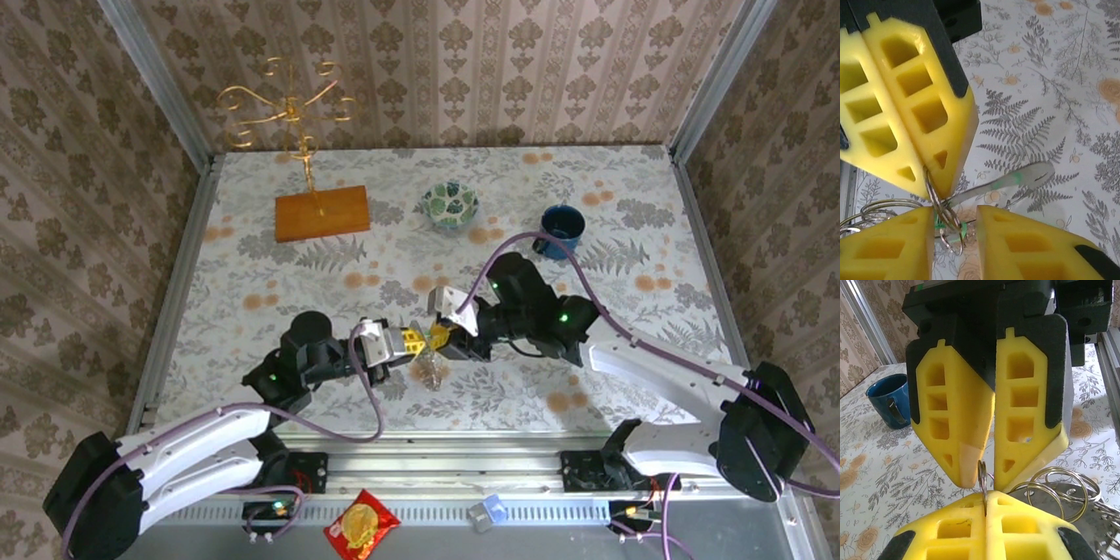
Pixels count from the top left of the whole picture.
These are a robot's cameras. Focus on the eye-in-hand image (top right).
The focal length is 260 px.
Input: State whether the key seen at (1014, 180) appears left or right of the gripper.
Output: Right
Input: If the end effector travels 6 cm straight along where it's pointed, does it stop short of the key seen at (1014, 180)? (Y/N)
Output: Y
